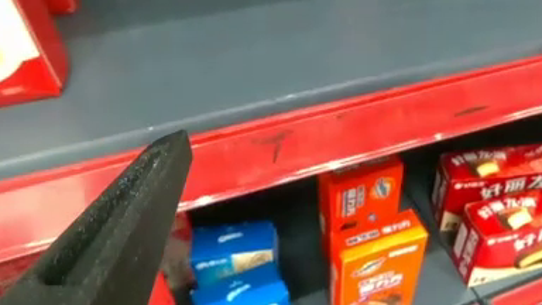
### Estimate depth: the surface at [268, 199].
73.0 centimetres

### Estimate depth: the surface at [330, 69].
29.0 centimetres

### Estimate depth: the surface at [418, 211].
70.8 centimetres

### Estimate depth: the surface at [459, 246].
60.6 centimetres

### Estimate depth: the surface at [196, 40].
33.0 centimetres

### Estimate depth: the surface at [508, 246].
55.5 centimetres

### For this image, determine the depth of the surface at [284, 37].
32.4 centimetres

